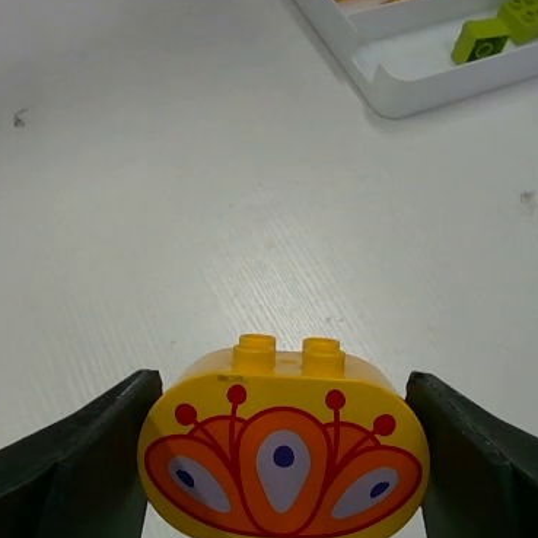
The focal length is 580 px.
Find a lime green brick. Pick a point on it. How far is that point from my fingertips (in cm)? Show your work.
Where the fingertips would meet: at (282, 384), depth ~ 14.9 cm
Lime green brick: at (483, 37), depth ~ 42.6 cm
Ahead = object depth - fingertip depth = 42.6 - 14.9 = 27.7 cm
Right of the fingertips ~ 15.0 cm
Down from the fingertips ~ -22.0 cm
Total distance = sqrt(ahead**2 + right**2 + down**2) = sqrt(27.7**2 + 15.0**2 + (-22.0)**2) = 38.4 cm
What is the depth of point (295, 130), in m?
0.408
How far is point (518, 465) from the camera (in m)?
0.083
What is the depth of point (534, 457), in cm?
8.7
